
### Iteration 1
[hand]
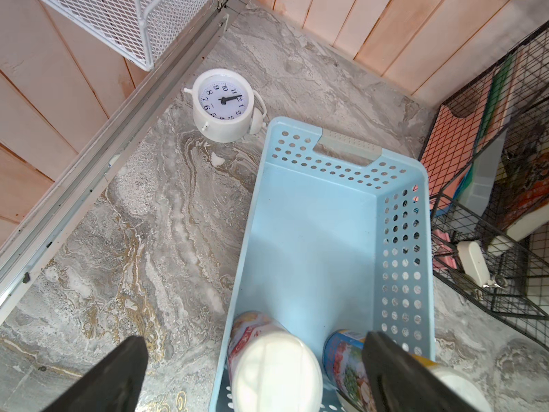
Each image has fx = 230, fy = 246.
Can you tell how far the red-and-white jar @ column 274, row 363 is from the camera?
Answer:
Looks like 16.0 cm.

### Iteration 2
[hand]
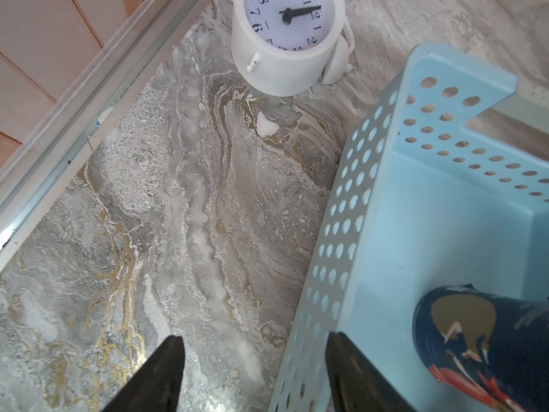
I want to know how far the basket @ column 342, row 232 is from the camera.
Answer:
About 13.4 cm from the camera.
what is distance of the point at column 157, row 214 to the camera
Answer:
About 17.4 cm.

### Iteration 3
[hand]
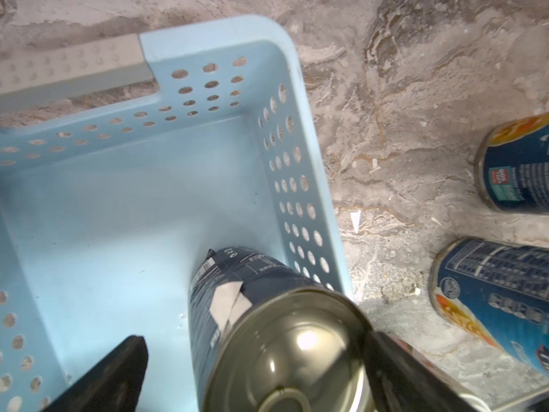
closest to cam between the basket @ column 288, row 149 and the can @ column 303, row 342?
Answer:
The can is nearer.
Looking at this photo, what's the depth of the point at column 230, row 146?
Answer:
18.0 cm.

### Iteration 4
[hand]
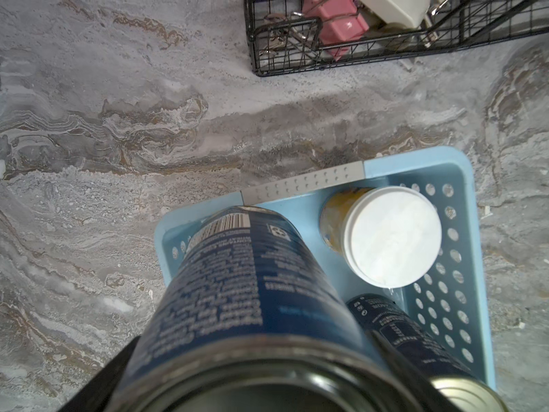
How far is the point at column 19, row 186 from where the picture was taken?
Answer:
The depth is 21.4 cm.
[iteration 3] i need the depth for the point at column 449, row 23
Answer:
Depth: 22.1 cm.
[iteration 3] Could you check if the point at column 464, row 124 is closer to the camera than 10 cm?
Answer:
No.
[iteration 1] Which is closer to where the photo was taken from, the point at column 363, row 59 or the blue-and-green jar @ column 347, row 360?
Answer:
It's the blue-and-green jar @ column 347, row 360.
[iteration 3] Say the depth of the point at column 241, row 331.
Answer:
Depth: 7.9 cm.
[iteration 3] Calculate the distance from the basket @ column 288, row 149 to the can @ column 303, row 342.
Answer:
The distance is about 9.1 cm.
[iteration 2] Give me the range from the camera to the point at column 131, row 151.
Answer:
Roughly 17.7 cm.
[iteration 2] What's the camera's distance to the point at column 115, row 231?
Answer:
I'd estimate 16.6 cm.
